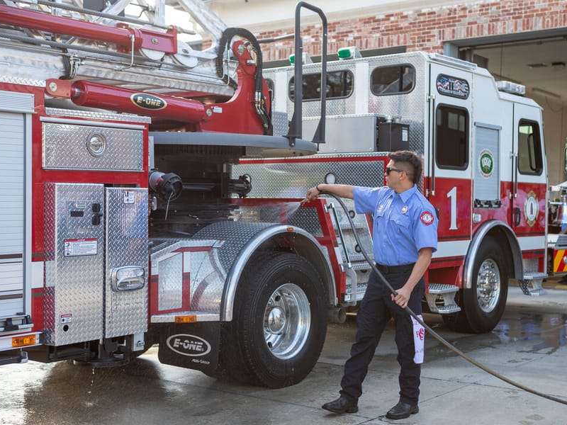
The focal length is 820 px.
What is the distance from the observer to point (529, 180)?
9.44 meters

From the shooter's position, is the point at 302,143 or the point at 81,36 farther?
the point at 302,143

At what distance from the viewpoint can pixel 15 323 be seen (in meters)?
4.45

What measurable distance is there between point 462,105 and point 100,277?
471 centimetres

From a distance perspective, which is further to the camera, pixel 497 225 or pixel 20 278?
pixel 497 225

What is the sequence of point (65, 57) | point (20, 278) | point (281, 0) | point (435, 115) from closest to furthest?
point (20, 278), point (65, 57), point (435, 115), point (281, 0)

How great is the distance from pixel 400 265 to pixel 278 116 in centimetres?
213

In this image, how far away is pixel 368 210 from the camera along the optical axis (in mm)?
5616

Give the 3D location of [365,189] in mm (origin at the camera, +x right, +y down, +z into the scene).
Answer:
(564, -159, 5616)

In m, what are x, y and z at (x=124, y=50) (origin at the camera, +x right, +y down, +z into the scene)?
(-1.11, -1.13, 5.69)

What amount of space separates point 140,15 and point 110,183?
1731 mm

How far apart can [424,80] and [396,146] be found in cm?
78

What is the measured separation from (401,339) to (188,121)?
2235 millimetres

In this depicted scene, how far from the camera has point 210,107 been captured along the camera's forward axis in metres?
6.19

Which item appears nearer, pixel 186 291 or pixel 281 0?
pixel 186 291

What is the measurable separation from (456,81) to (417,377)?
12.6 ft

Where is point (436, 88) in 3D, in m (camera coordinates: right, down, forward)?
(1.49, -1.20, 7.89)

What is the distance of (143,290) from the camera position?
200 inches

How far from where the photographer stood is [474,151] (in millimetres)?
8468

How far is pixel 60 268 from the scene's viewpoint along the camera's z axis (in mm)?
4603

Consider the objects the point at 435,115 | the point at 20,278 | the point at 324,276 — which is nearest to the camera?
the point at 20,278

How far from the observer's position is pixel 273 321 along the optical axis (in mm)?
5990

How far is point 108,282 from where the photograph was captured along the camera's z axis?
191 inches
